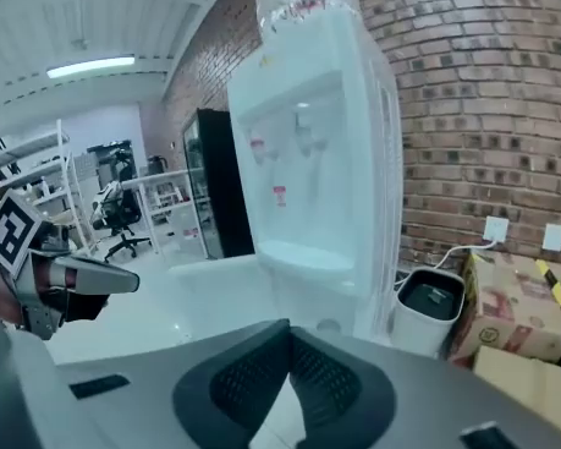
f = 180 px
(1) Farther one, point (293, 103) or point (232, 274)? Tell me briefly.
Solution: Probably point (232, 274).
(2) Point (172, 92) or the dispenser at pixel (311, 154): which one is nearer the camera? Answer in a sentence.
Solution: Pretty sure it's the dispenser at pixel (311, 154).
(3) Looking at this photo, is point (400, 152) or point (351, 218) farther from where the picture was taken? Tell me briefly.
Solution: Looks like point (400, 152).
